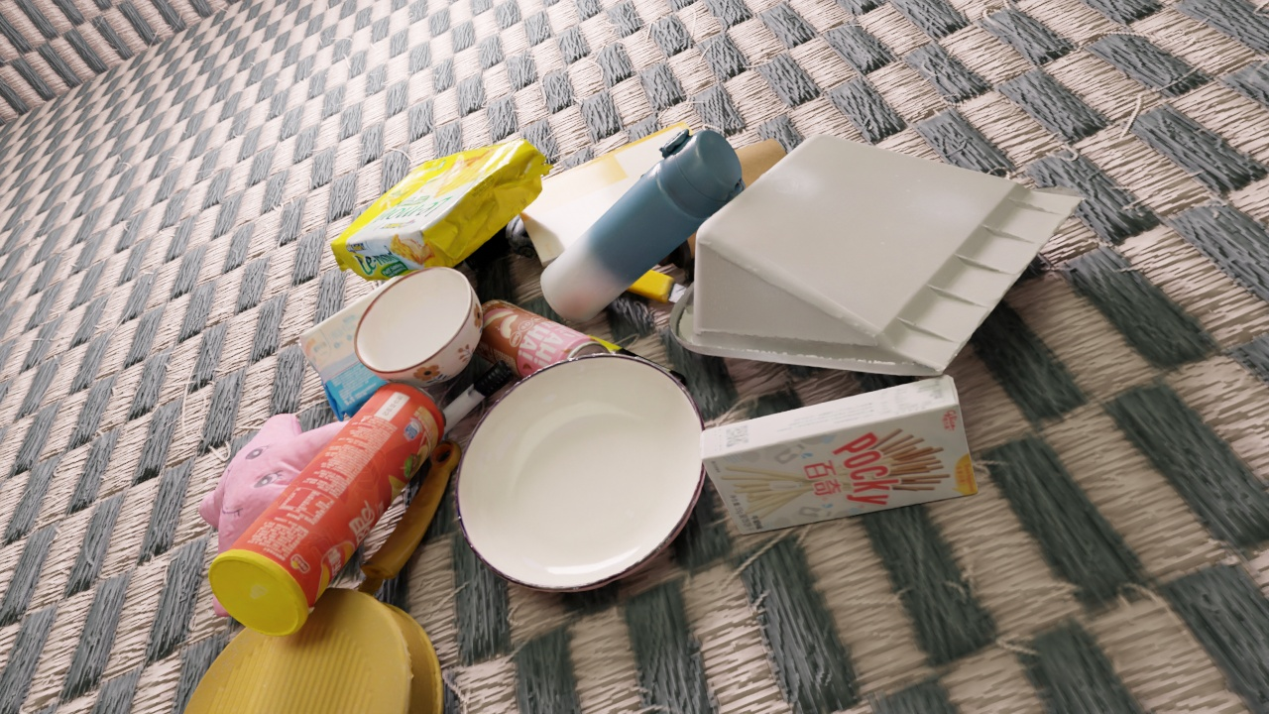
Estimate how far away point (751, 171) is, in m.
0.784
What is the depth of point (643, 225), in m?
0.730
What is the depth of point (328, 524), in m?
0.644
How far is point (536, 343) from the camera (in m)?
0.769
